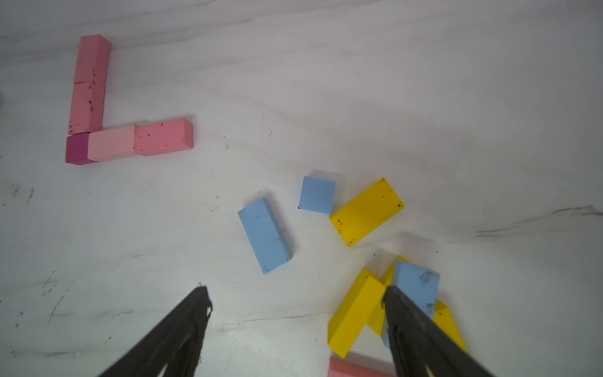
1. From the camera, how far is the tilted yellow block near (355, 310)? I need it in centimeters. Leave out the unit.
16.5
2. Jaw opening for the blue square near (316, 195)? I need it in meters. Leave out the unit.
0.031
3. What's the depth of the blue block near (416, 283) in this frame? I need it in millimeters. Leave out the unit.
162
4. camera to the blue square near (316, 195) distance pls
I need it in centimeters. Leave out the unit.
19.8
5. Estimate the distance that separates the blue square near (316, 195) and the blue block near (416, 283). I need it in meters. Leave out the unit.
0.102
